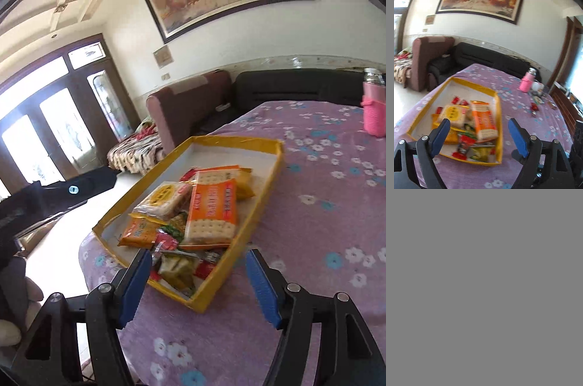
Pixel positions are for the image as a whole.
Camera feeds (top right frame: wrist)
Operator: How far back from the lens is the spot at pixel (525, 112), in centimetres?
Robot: 43.1 centimetres
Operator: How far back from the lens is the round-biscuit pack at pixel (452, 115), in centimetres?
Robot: 22.5 centimetres
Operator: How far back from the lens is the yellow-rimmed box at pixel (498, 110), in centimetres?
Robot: 32.0 centimetres
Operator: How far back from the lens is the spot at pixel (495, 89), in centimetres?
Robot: 50.7 centimetres
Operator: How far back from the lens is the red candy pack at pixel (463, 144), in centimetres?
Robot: 18.3 centimetres
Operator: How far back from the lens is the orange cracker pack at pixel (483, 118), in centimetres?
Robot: 24.4 centimetres
